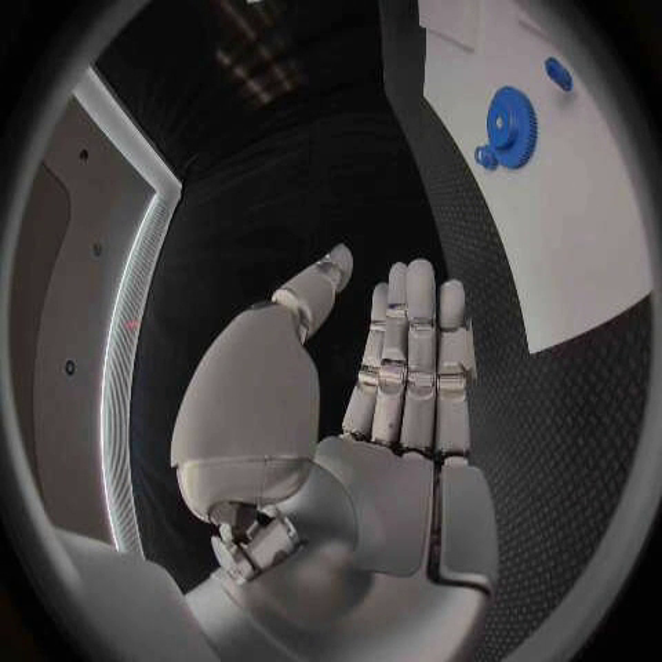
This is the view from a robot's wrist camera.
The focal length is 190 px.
Query: Estimate the extra distance from the camera to point column 316, row 235 compared with point column 501, row 363. Give it in mm. No need to be exact.
Result: 509 millimetres
Query: what is distance of point column 268, row 276 to the camera
Give it in mm. No need to be exact.
Result: 703 millimetres
Query: Which of the two, point column 193, row 175 or point column 218, row 294, is further from the camera?
Result: point column 193, row 175
Query: Estimate depth: point column 473, row 283. Give it in mm. No need to be exact.
Result: 219 millimetres
Query: How much distance lies between point column 316, row 235 and point column 355, row 171, point to point? Give it in mm. No need to be exact.
Result: 305 millimetres
Query: What's the camera depth reading for point column 355, row 171? Give it in mm. No need to be exact.
Result: 704 millimetres
